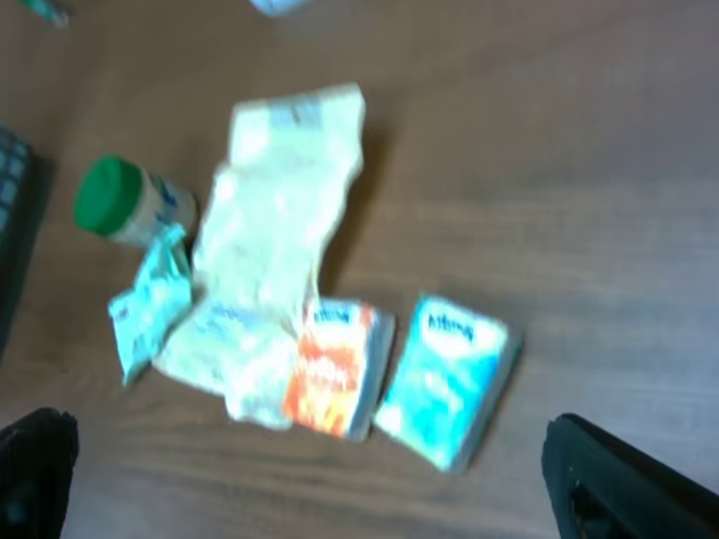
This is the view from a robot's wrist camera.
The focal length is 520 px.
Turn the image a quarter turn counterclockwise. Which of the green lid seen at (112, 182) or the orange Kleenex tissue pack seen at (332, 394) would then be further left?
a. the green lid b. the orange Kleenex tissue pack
a.
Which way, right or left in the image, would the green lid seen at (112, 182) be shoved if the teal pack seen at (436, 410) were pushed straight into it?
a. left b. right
a.
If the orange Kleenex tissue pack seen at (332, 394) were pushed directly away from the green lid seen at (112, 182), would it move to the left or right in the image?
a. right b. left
a.
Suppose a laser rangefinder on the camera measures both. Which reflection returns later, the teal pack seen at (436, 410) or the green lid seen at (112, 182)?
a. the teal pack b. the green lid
b.
